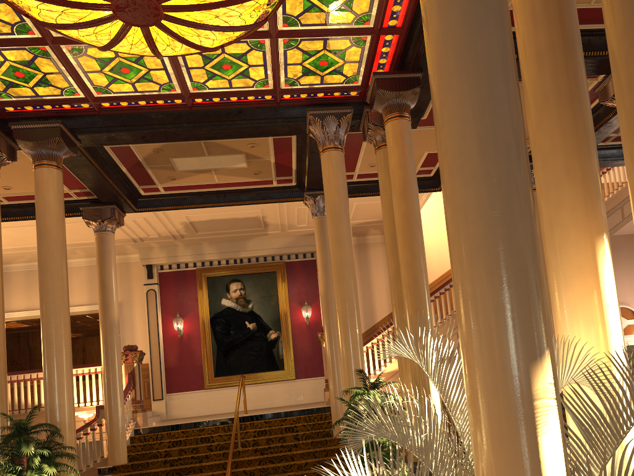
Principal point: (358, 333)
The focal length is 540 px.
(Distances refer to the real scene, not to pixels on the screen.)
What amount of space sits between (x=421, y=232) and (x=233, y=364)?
957 centimetres

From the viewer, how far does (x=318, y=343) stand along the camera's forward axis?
1561cm

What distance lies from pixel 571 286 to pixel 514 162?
3.78ft

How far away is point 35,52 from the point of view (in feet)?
20.5

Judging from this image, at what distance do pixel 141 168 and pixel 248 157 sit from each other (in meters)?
1.92

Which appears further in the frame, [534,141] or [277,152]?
[277,152]

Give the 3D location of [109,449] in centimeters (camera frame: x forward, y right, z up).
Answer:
(1004, -464, -214)

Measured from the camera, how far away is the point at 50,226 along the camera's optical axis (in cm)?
723

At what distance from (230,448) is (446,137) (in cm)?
799

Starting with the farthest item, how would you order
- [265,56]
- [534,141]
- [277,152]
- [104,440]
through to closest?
[104,440] > [277,152] > [265,56] > [534,141]

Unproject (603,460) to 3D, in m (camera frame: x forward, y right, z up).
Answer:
(2.25, 1.03, -0.53)

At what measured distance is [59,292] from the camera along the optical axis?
7.20 metres

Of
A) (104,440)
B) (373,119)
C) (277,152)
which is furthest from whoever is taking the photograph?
(104,440)

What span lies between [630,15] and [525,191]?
3.11 ft

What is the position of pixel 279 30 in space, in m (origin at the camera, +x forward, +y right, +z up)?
(6.35, -0.99, 3.58)

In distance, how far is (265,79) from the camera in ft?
24.0

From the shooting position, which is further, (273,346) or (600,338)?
(273,346)

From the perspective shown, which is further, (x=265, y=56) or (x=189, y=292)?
(x=189, y=292)

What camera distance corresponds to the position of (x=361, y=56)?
705 cm

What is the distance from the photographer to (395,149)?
7.05 m

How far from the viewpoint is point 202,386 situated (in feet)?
49.6

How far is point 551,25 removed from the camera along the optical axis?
3.03 meters

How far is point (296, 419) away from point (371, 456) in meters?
9.07
